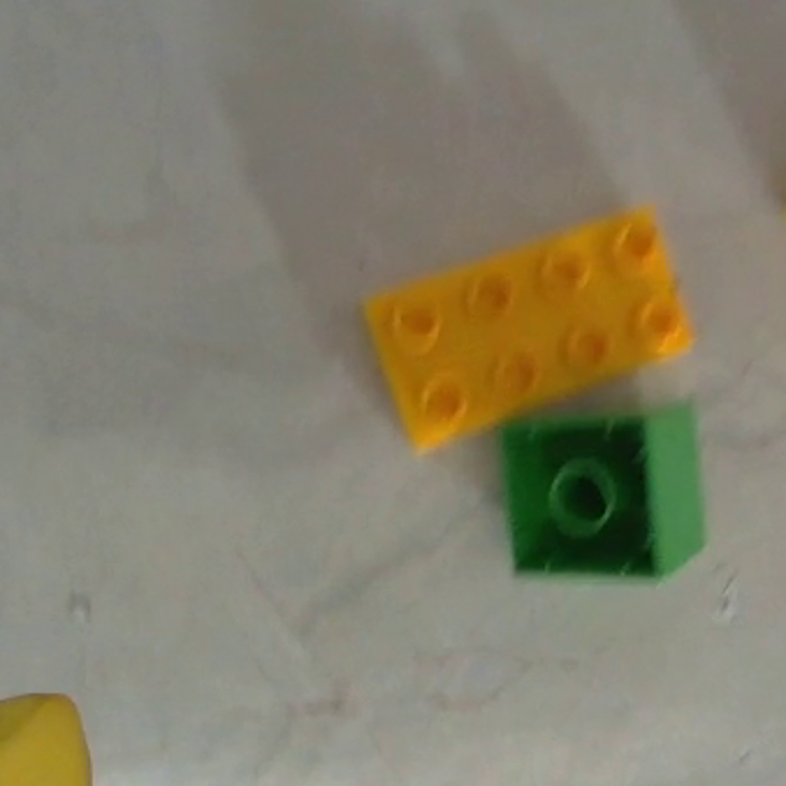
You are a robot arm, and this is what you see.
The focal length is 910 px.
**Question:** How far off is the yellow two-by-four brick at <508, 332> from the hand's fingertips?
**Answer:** 0.101 meters

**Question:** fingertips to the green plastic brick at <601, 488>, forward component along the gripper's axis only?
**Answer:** 0.086 meters

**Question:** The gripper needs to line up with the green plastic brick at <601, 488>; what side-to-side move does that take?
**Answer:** right 0.028 meters

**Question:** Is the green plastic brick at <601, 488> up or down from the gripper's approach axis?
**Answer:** down

